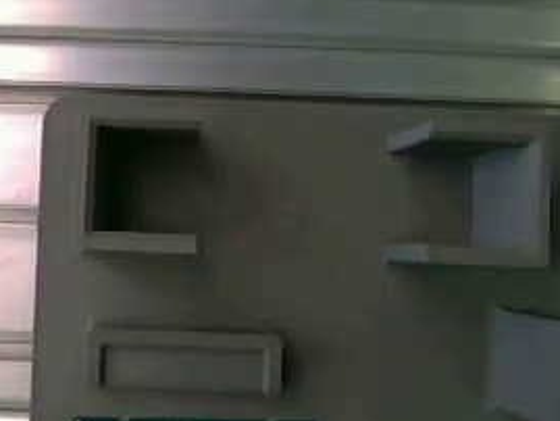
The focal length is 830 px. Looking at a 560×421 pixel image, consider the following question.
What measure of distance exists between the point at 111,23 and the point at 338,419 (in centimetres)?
14.4

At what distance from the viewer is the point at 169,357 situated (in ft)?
0.80

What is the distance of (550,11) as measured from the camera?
0.28 m

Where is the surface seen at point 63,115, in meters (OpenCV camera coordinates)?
(-0.067, -0.030, 0.251)

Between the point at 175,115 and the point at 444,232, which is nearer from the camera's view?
the point at 175,115

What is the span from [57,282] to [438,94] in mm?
135

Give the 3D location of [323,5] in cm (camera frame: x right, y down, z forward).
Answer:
(1.3, -6.6, 27.3)

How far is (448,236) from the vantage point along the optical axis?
0.883 ft

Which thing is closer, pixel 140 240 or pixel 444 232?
pixel 140 240

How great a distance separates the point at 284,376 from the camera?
0.851 feet

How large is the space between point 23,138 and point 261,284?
8.8 cm

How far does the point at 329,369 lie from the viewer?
26.2 cm

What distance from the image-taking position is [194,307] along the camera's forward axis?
25.5 centimetres

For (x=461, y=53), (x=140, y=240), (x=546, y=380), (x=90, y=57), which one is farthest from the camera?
(x=461, y=53)

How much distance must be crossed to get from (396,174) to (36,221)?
0.12 metres

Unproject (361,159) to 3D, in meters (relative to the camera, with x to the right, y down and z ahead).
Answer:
(0.024, -0.016, 0.266)

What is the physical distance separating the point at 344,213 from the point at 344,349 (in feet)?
0.14

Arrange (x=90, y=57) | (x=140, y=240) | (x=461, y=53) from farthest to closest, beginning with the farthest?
(x=461, y=53) > (x=90, y=57) > (x=140, y=240)

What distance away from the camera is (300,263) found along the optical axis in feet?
0.86

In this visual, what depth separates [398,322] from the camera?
0.27 meters

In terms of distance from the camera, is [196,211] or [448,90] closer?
[196,211]

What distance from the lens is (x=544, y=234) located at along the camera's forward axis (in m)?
0.23

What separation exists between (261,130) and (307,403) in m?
0.09
